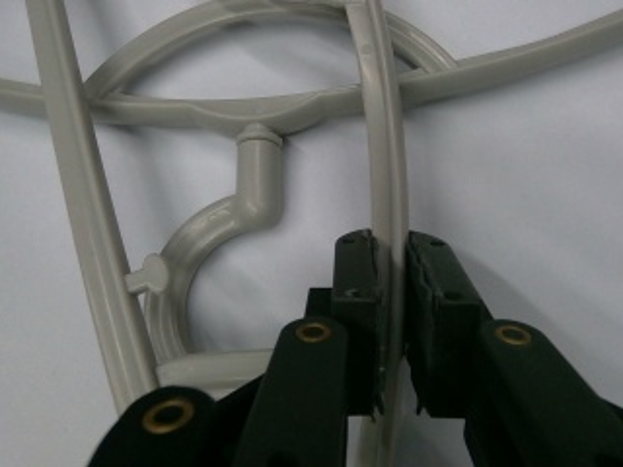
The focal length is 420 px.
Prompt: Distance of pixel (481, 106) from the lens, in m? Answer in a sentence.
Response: In this image, the depth of pixel (481, 106) is roughly 0.129 metres.

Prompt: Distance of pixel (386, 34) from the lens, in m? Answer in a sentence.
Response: In this image, the depth of pixel (386, 34) is roughly 0.106 metres.

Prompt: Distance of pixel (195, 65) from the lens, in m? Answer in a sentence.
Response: In this image, the depth of pixel (195, 65) is roughly 0.142 metres.

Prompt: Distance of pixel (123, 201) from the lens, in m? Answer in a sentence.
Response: In this image, the depth of pixel (123, 201) is roughly 0.140 metres.

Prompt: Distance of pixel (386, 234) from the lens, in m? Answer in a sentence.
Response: In this image, the depth of pixel (386, 234) is roughly 0.092 metres.

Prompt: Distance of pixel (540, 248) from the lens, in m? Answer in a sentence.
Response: In this image, the depth of pixel (540, 248) is roughly 0.114 metres.

